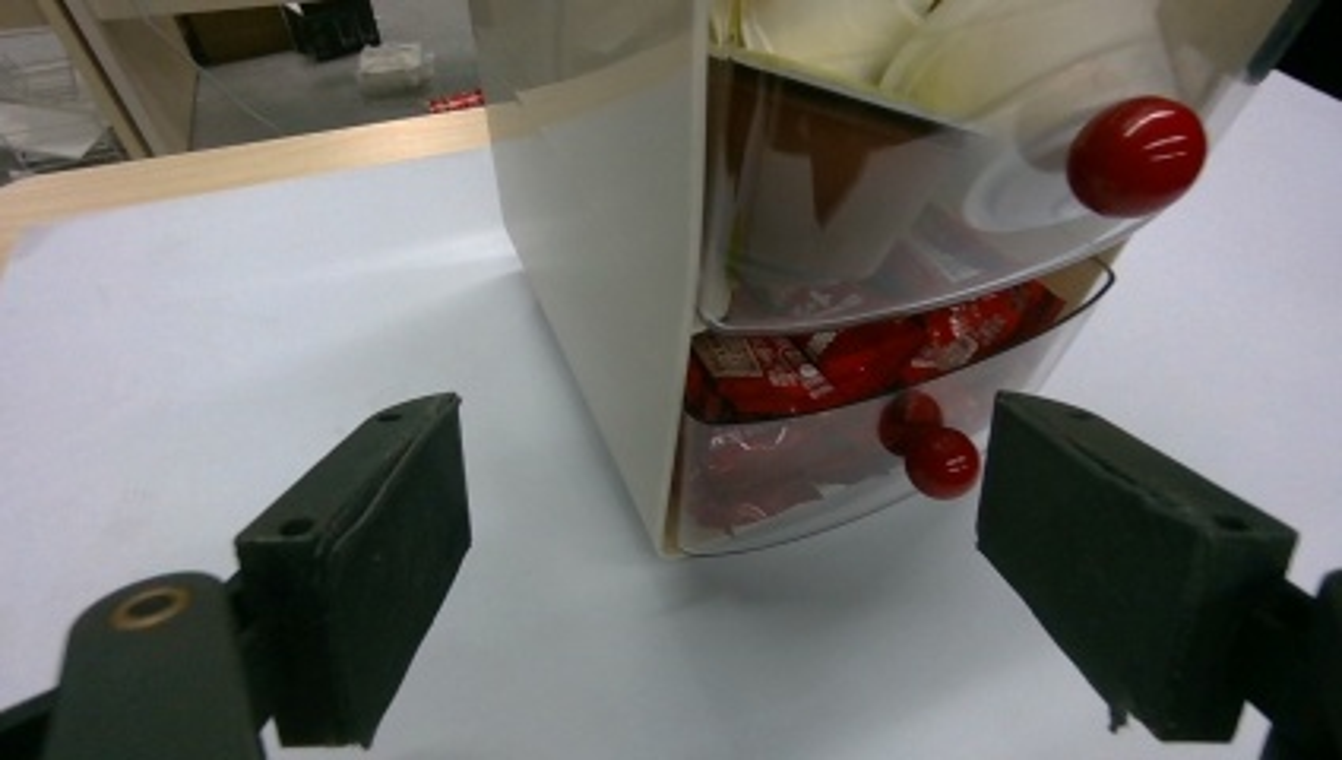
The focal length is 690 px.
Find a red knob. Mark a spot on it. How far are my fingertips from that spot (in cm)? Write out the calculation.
Where the fingertips would meet: pixel (729, 426), depth ≈ 11.4 cm
Red knob: pixel (1137, 147), depth ≈ 9.7 cm
Forward = object depth - fingertip depth = 9.7 - 11.4 = -1.7 cm
Right of the fingertips ≈ 5.7 cm
Down from the fingertips ≈ -4.1 cm
Straight-line distance = sqrt(forward^2 + right^2 + down^2) = sqrt((-1.7)^2 + 5.7^2 + (-4.1)^2) = 7.2 cm
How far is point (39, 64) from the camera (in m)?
1.658
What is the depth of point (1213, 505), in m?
0.068
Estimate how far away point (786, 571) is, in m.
0.204
